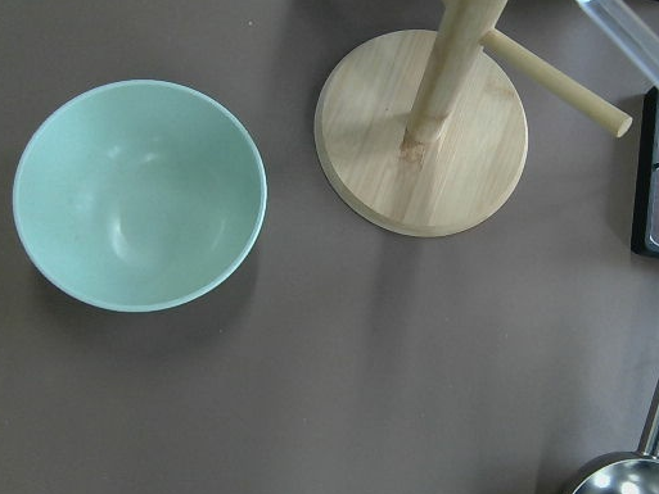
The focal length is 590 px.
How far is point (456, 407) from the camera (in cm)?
38.8
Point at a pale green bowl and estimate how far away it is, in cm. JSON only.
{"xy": [139, 198], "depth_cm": 37.2}
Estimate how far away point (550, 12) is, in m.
0.453
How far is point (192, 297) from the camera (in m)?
0.321
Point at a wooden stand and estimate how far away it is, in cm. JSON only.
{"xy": [421, 134], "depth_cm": 39.2}
